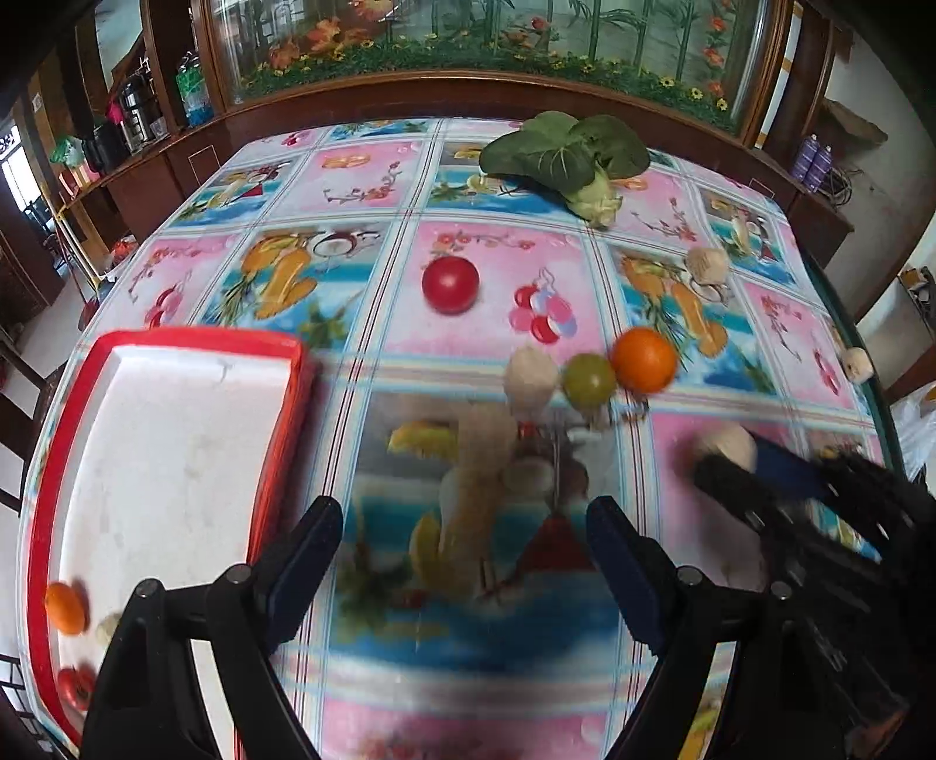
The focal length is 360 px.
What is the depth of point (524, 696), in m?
0.107
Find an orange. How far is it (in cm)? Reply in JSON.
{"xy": [644, 360], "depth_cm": 14.8}
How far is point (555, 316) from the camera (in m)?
0.198
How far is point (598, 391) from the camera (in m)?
0.155
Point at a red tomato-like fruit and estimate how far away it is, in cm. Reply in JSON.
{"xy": [450, 280], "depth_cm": 17.9}
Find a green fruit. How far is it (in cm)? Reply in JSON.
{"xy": [589, 383], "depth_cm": 15.4}
